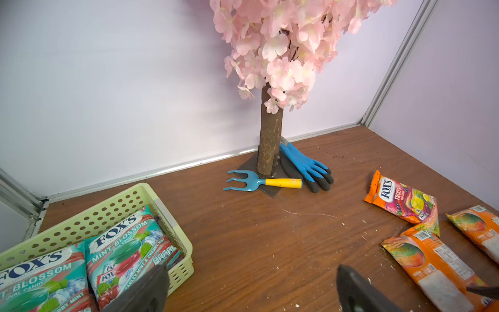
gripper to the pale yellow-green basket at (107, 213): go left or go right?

left

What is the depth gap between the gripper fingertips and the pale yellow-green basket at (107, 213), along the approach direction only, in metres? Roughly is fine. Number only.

0.22

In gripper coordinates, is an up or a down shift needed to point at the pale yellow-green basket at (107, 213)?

down

